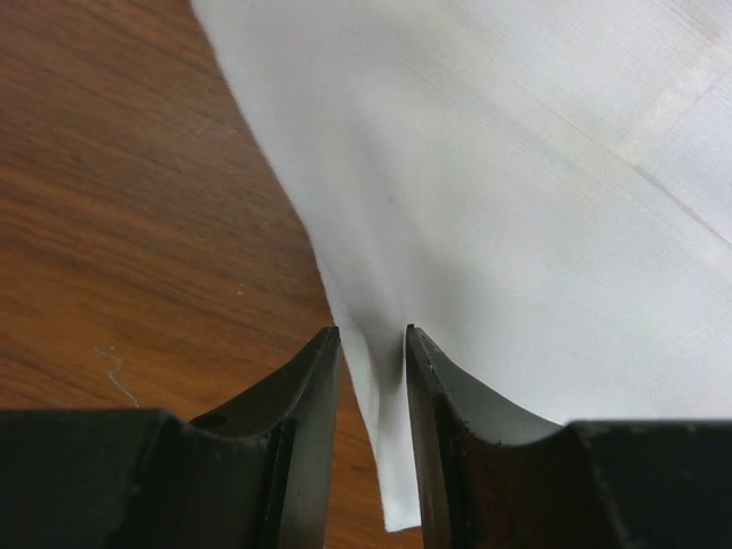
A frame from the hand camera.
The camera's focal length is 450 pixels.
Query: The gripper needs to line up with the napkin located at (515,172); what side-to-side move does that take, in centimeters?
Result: About 4.6 cm right.
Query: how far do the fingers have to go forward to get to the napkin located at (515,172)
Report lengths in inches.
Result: Roughly 1.5 in ahead of the tips.
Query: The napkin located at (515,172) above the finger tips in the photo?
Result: Yes.
